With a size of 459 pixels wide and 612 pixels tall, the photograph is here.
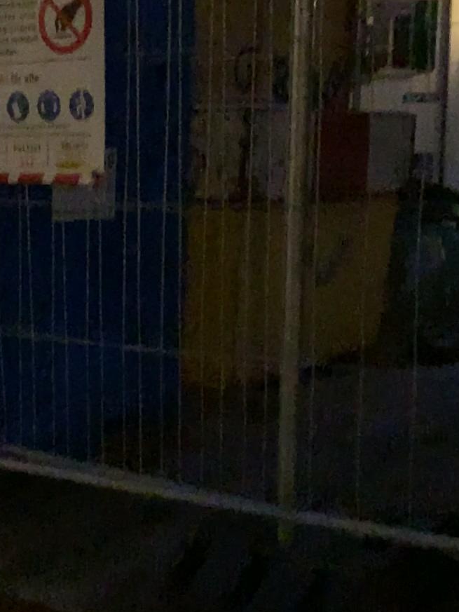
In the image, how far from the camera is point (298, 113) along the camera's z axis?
81.8 inches

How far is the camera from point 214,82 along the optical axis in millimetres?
2151

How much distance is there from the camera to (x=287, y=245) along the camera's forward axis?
2114mm

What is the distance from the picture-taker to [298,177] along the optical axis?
2104 mm

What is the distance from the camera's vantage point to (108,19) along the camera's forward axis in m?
3.30

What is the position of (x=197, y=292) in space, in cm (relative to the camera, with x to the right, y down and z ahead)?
(-6, -3, 224)

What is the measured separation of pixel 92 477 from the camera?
2.33 meters

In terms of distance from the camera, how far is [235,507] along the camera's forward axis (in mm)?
2218

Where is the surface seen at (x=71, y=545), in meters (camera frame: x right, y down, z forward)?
(-0.39, 0.59, 2.73)

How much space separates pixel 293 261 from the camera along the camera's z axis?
6.95 ft

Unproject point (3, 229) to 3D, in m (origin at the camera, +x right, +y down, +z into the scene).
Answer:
(-0.55, -0.19, 2.69)

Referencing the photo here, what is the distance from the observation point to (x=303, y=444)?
2194 mm
